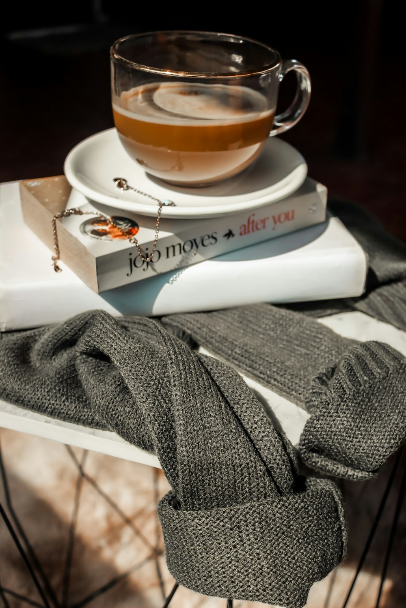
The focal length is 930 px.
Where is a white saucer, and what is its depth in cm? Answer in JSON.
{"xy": [188, 201], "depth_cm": 66.5}
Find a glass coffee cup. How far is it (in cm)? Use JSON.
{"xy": [200, 102], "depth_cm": 63.2}
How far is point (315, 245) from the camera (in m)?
0.692
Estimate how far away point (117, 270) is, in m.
0.625
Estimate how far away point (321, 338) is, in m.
0.645
